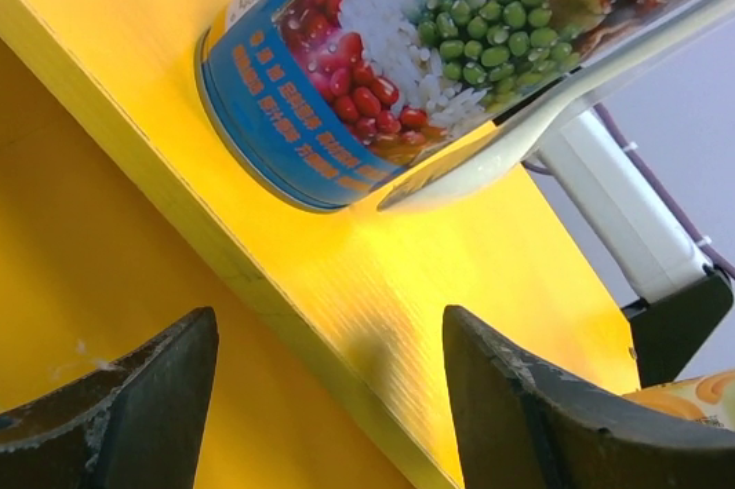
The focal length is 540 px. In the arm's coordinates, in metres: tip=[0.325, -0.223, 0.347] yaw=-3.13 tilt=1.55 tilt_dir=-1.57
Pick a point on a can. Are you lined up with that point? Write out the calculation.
Can: pixel (389, 32)
Going straight down, the gripper lands at: (326, 313)
Error right in the picture ≈ -0.039 m, ignoring height (the point only appears right of the landing spot because of the viewpoint)
Error up in the picture ≈ 0.024 m
Picture right, in the arm's axes = (cos(yaw), sin(yaw)) = (cos(-3.13), sin(-3.13)) = (-1.000, -0.012)
Picture up, in the arm's axes = (-sin(yaw), cos(yaw)) = (0.012, -1.000)
Move = error right × picture right + error up × picture up = -0.039 × (-1.000, -0.012) + 0.024 × (0.012, -1.000) = (0.039, -0.024) m
New position = tip + move = (0.325, -0.223) + (0.039, -0.024) = (0.364, -0.247) m
Length of the move = √(0.039² + (-0.024)²) = 0.046 m
Lined up (within 0.02 m)? 0.046 ≥ 0.02, so no
